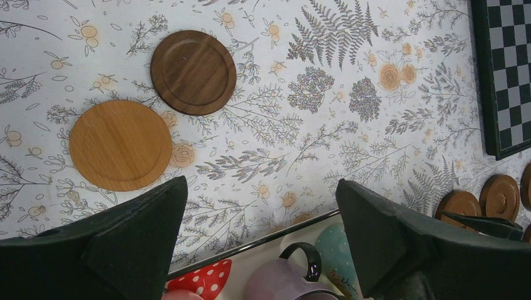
depth at the purple cup (cm): 27.9
the brown wooden coaster at (192, 62) depth from viewpoint (cm): 28.5
the brown wooden coaster at (192, 62) width (cm): 8.8
